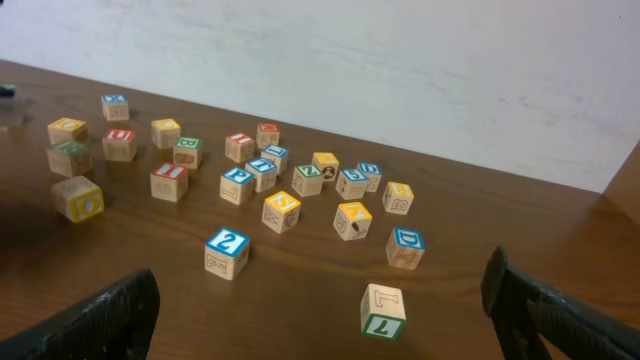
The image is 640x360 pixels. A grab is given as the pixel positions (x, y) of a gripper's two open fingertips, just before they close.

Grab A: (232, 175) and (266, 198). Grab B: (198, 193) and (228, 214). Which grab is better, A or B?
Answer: A

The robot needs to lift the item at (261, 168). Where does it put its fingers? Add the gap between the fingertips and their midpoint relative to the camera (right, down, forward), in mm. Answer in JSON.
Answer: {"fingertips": [[211, 181], [267, 198]], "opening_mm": 73, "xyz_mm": [-94, 14, 396]}

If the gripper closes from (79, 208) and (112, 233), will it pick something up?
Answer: No

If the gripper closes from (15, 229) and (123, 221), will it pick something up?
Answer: No

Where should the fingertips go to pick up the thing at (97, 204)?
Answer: [[43, 231], [111, 187]]

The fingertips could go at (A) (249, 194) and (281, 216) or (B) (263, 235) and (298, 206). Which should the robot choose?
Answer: B

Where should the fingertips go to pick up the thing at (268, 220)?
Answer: [[268, 235], [305, 214]]

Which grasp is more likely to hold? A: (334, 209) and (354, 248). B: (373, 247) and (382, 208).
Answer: A

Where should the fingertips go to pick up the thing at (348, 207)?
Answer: [[320, 231], [375, 221]]

